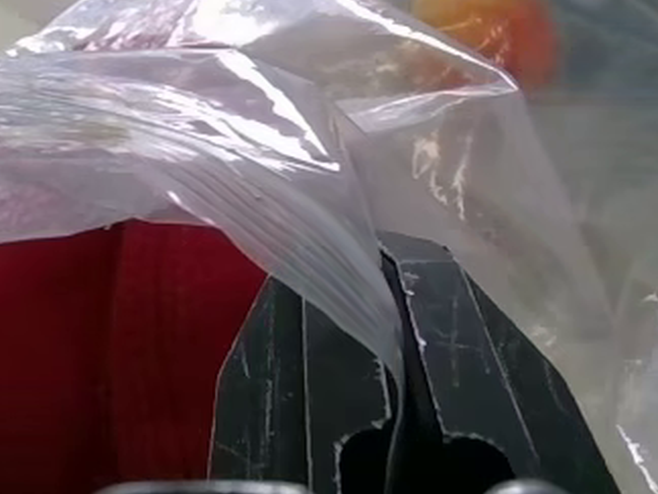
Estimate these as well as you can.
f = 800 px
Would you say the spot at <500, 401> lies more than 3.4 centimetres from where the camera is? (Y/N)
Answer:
Y.
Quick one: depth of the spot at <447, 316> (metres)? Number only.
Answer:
0.075
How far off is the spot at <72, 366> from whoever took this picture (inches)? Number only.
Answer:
5.5
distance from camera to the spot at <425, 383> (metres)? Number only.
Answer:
0.068
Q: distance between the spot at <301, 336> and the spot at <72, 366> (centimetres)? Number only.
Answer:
8.0
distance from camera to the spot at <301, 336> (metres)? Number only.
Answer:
0.072
